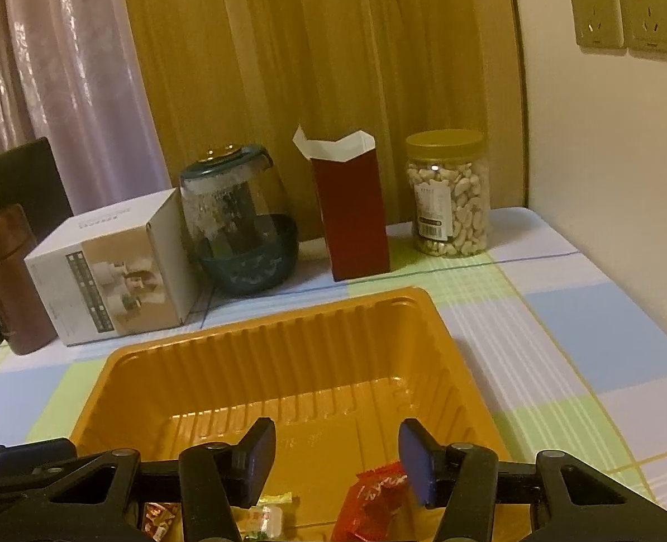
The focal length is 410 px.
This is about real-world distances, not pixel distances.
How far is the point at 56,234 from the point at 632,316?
670 mm

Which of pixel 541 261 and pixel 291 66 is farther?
pixel 291 66

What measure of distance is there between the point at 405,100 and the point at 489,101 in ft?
0.39

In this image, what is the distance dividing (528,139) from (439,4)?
23.1 centimetres

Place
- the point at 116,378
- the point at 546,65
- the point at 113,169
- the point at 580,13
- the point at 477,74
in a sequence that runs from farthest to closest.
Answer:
1. the point at 113,169
2. the point at 477,74
3. the point at 546,65
4. the point at 580,13
5. the point at 116,378

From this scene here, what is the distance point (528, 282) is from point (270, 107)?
37.7 centimetres

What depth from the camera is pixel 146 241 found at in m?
0.42

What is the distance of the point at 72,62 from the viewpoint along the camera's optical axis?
1.14 meters

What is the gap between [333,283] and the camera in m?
0.48

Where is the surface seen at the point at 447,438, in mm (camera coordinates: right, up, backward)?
(68, -98, -228)

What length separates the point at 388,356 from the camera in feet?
1.06

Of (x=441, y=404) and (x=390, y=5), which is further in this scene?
(x=390, y=5)

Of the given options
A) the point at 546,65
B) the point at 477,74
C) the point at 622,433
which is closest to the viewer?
the point at 622,433

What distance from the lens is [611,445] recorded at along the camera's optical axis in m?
0.22

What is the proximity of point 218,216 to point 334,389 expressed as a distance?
0.728 feet

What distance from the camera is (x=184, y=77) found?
48.5 centimetres

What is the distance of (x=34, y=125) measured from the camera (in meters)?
1.19

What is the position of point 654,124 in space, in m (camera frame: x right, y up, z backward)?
(0.286, 0.145, -0.280)

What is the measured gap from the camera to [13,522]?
0.150 ft

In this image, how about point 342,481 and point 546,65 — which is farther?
point 546,65

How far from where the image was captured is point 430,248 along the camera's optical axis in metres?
0.50

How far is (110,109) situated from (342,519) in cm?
148.2

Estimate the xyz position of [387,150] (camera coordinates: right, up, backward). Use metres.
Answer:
(0.072, 0.164, -0.549)
